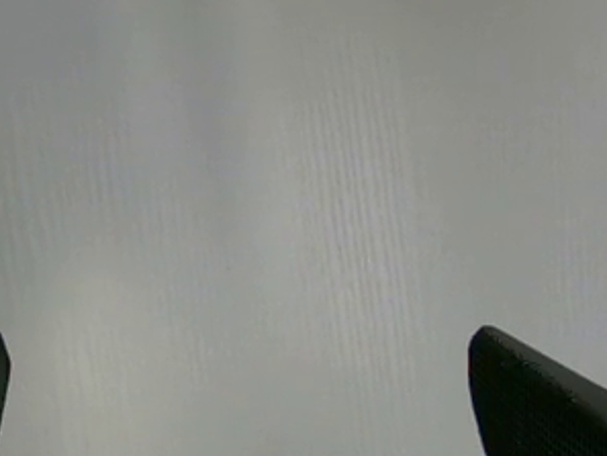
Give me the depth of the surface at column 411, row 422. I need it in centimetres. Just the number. 41.6
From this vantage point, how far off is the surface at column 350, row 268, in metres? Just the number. 0.395
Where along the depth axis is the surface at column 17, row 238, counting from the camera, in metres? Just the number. 0.342
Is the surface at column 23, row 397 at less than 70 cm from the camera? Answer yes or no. yes
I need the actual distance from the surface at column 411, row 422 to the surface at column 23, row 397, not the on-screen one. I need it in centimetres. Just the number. 19.5
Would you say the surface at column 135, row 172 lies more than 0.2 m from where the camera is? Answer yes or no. yes
